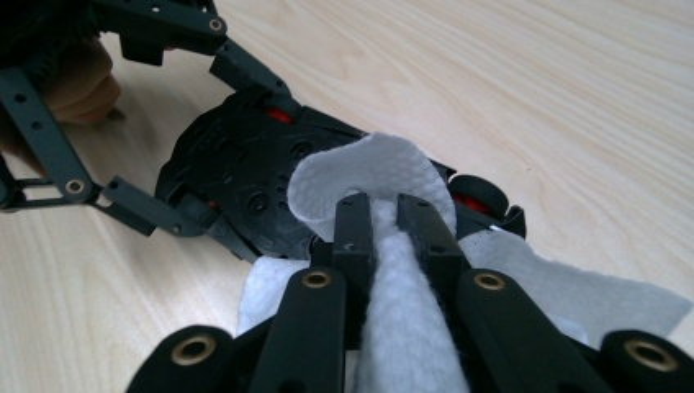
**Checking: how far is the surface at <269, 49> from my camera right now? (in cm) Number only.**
23.4

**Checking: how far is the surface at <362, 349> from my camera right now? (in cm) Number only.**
6.8

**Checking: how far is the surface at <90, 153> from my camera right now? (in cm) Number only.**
20.1

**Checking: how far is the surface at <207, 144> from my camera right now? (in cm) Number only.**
14.9

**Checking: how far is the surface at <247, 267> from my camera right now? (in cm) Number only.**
15.4

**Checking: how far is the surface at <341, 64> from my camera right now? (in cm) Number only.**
21.8

